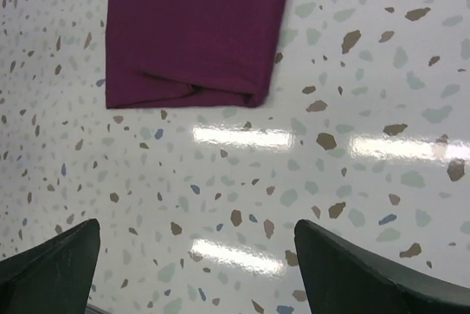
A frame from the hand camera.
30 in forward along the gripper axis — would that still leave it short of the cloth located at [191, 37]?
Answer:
nope
